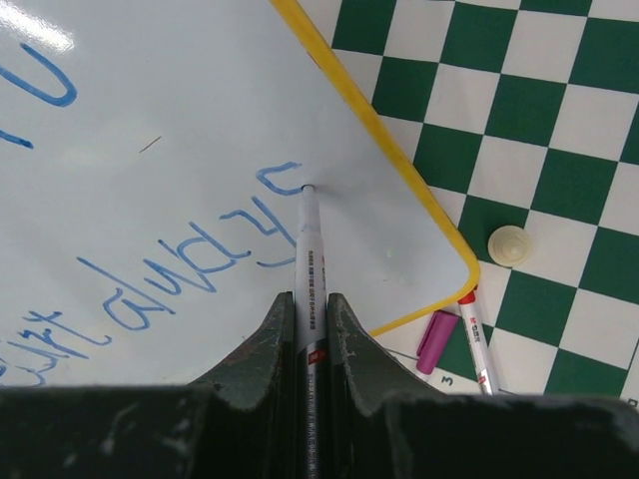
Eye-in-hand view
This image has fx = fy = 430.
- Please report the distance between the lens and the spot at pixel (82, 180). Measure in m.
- It's 0.166 metres away.
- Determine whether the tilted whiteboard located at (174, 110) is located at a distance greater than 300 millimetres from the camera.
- no
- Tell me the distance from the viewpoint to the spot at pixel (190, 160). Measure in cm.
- 16.4 centimetres or so.
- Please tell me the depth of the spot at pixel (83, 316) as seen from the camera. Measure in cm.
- It's about 22.7 centimetres away.
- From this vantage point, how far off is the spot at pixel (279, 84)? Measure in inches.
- 5.7 inches, roughly.
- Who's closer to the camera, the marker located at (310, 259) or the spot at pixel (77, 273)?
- The marker located at (310, 259) is closest.
